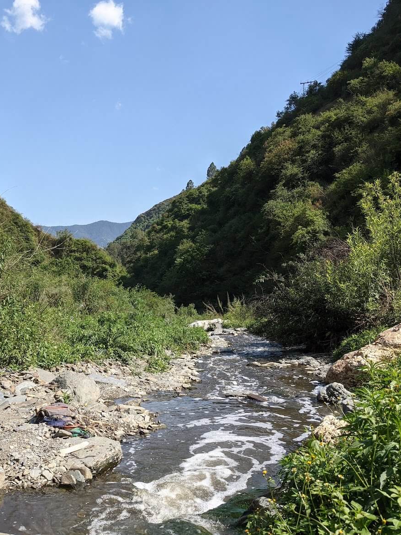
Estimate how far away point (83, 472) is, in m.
5.03
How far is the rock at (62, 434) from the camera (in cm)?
577.3
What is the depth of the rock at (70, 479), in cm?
487.5
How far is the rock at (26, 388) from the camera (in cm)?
745.7
